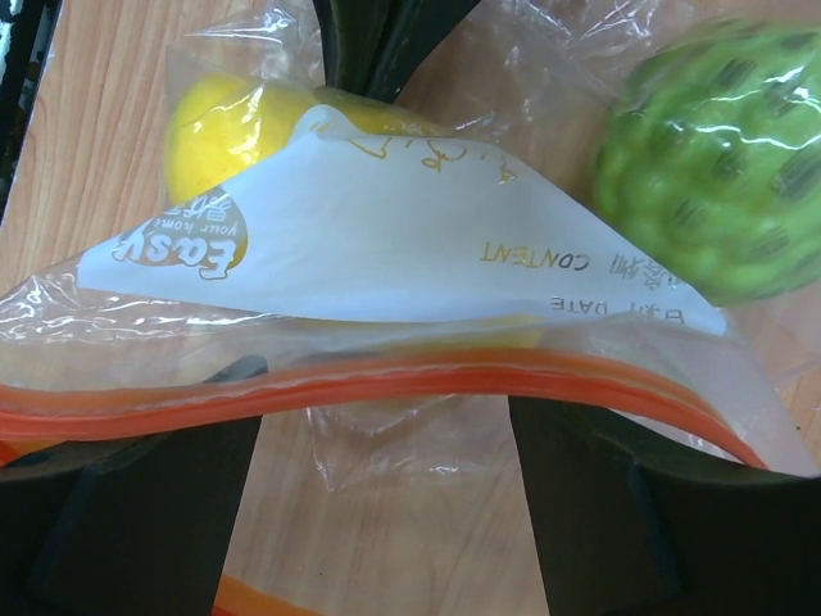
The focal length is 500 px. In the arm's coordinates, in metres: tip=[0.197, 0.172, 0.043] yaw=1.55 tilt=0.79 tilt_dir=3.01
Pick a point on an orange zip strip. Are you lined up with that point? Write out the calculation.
Orange zip strip: pixel (385, 380)
Going straight down, the gripper lands at: (379, 351)
Gap right in the picture ~ -0.003 m
Gap up in the picture ~ 0.009 m (measured parallel to the ground, though from here the point appears below the landing spot)
Picture right, in the arm's axes = (cos(yaw), sin(yaw)) = (cos(1.55), sin(1.55)) = (0.021, 1.000)
Picture up, in the arm's axes = (-sin(yaw), cos(yaw)) = (-1.000, 0.021)
Move = gap right * picture right + gap up * picture up = -0.003 * (0.021, 1.000) + 0.009 * (-1.000, 0.021) = (-0.009, -0.003) m
Target = tip + move = (0.197, 0.172) + (-0.009, -0.003) = (0.188, 0.169) m
Distance to move = sqrt((-0.009)**2 + (-0.003)**2) = 0.009 m
Lined up (within 0.02 m)? 0.009 < 0.02, so yes
